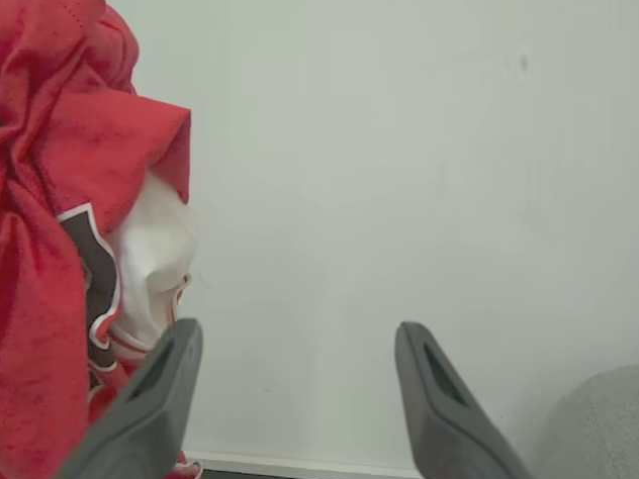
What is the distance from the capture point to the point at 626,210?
524 millimetres

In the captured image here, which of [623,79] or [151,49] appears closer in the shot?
[623,79]

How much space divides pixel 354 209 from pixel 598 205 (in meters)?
0.258

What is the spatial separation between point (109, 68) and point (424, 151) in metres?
0.397

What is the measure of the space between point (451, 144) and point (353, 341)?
27.3 centimetres

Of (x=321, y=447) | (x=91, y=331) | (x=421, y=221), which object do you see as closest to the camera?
(x=91, y=331)

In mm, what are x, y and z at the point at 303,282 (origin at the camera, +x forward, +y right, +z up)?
(641, -22, -56)

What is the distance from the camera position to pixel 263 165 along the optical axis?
0.609 m

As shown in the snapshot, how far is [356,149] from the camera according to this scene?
576mm

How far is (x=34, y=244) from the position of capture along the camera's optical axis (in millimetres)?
194

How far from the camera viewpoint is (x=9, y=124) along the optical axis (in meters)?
0.196

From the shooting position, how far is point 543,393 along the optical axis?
60.6 cm

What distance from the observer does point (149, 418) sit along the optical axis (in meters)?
0.078

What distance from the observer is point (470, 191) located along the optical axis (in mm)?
558

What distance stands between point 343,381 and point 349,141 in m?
0.320

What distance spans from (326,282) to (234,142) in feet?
0.668

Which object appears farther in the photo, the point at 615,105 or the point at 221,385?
the point at 221,385

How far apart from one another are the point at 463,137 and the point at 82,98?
423 millimetres

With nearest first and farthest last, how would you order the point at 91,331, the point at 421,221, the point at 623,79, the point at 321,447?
the point at 91,331 < the point at 623,79 < the point at 421,221 < the point at 321,447

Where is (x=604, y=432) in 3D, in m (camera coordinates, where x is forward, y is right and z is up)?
(0.377, 0.224, -0.151)

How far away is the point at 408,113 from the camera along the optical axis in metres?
0.551

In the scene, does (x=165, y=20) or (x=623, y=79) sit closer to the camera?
(x=623, y=79)

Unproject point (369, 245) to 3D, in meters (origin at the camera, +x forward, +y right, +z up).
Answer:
(0.605, 0.059, -0.007)
